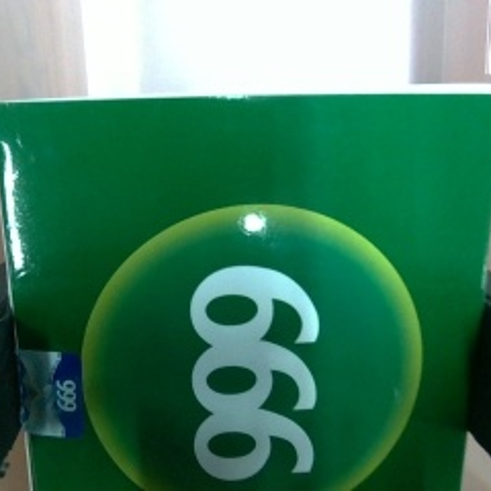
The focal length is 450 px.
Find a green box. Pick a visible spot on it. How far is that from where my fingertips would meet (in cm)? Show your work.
Where the fingertips would meet: at (228, 271), depth ≈ 11.2 cm
Green box: at (246, 234), depth ≈ 7.0 cm
Forward = object depth - fingertip depth = 7.0 - 11.2 = -4.2 cm
Right of the fingertips ≈ -0.1 cm
Down from the fingertips ≈ -0.8 cm
Straight-line distance = √(forward² + right² + down²) = √((-4.2)² + (-0.1)² + (-0.8)²) = 4.3 cm
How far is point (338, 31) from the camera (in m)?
0.18
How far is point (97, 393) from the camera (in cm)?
7.6
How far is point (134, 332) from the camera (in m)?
0.07
